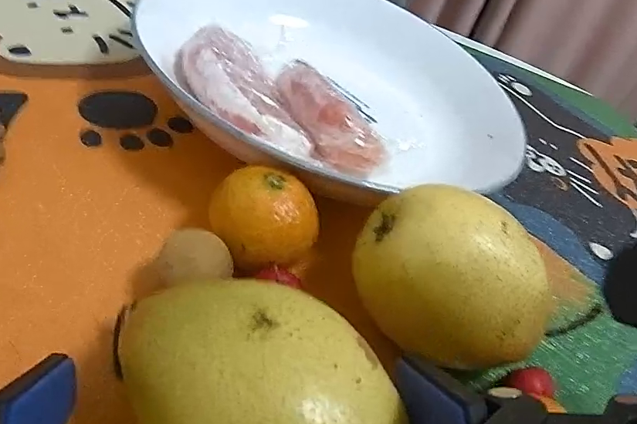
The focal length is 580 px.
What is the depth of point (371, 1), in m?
0.346
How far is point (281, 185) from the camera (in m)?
0.199
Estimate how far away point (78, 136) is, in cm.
24.4
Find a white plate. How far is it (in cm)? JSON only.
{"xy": [398, 58], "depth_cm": 33.8}
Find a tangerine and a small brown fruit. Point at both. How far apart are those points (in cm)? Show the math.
Tangerine: at (261, 215), depth ~ 19.5 cm
Small brown fruit: at (198, 260), depth ~ 18.5 cm
Offset in the image plane ~ 2.5 cm
Depth offset = 19.5 - 18.5 = 1.0 cm
Total distance = sqrt(offset in the image plane**2 + depth offset**2) = sqrt(2.5**2 + 1.0**2) = 2.7 cm
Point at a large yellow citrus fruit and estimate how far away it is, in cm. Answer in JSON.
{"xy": [259, 397], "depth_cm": 11.4}
